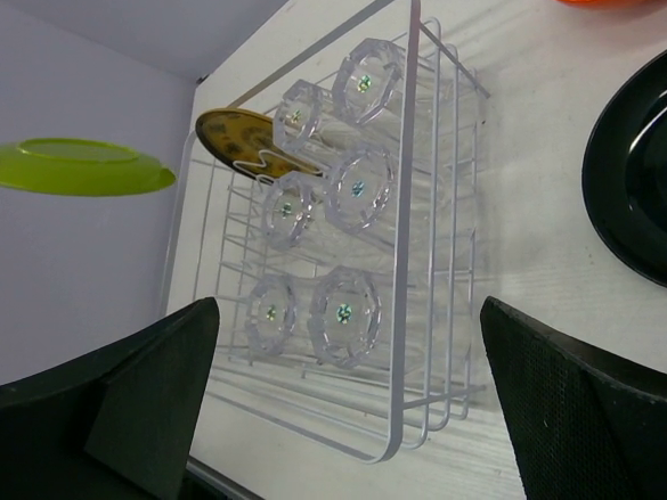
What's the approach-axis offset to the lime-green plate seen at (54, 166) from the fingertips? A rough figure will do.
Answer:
15cm in the pointing direction.
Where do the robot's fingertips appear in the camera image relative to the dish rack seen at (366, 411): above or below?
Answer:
The robot's fingertips appear above the dish rack seen at (366, 411) in the camera image.
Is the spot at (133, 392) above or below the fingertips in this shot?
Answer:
In the shot, the spot at (133, 392) is below the fingertips.
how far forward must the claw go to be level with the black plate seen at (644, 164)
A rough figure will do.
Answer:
Around 12cm forward.
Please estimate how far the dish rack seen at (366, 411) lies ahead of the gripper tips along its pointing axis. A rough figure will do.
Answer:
The dish rack seen at (366, 411): 5cm.
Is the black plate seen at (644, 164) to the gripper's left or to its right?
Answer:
Going by the photo, right.
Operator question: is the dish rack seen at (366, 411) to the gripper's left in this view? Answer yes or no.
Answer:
no
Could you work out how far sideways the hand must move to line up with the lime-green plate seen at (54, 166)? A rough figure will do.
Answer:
21cm to the left.
